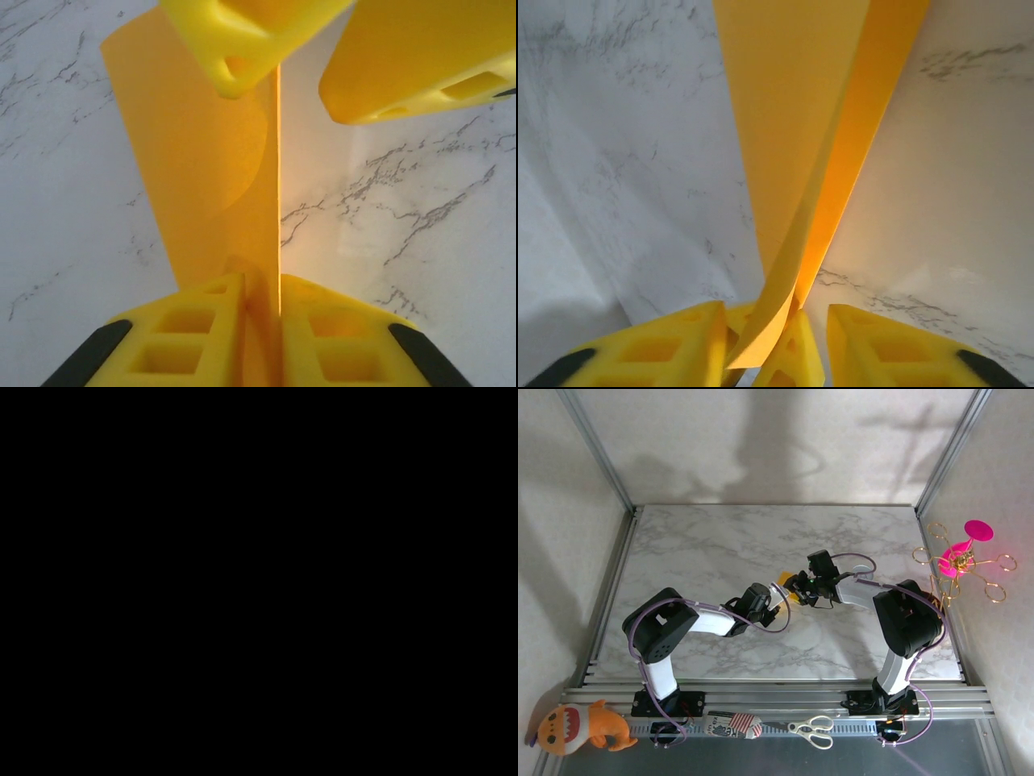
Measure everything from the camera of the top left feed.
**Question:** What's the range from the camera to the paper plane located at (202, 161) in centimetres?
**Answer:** 11.7 centimetres

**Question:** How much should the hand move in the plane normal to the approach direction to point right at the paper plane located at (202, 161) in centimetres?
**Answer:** Left by 2.2 centimetres / up by 2.5 centimetres

